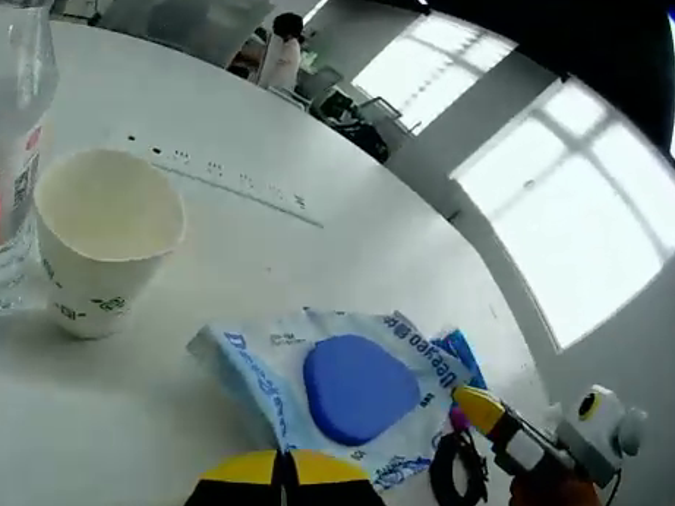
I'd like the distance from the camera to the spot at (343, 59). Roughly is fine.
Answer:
About 13ft from the camera.
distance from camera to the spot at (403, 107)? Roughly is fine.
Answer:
I'd estimate 11ft.
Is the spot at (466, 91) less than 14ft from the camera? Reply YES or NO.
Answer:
YES
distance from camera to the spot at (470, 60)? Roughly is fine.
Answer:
Around 9ft.
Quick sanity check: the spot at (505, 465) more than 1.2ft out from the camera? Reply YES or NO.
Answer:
NO
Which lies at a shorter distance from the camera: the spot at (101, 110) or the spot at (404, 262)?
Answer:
the spot at (101, 110)
